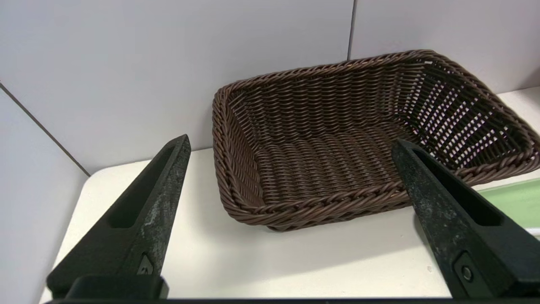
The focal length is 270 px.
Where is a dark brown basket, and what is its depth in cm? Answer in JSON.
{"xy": [310, 121], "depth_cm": 38.3}
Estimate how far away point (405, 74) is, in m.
0.361
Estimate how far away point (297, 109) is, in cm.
36.9
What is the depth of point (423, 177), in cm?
9.5
